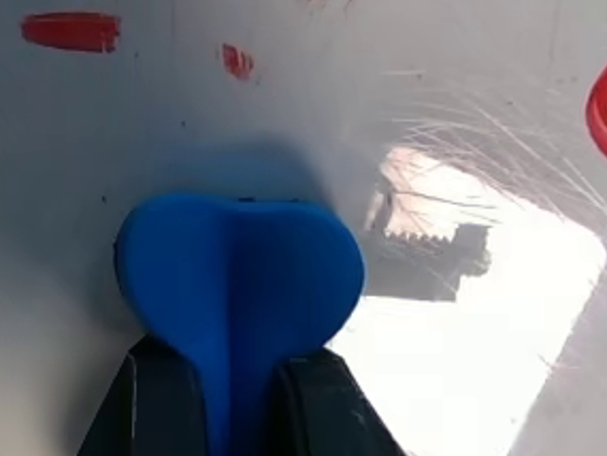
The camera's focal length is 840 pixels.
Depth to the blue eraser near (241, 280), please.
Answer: Approximately 11.0 cm
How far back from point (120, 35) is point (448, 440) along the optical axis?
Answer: Approximately 3.5 cm
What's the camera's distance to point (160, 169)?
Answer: Approximately 12.0 cm
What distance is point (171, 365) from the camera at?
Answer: Approximately 10.5 cm
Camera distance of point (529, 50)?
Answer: Approximately 12.1 cm
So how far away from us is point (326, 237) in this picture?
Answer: Approximately 11.2 cm
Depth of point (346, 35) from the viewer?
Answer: Approximately 11.6 cm
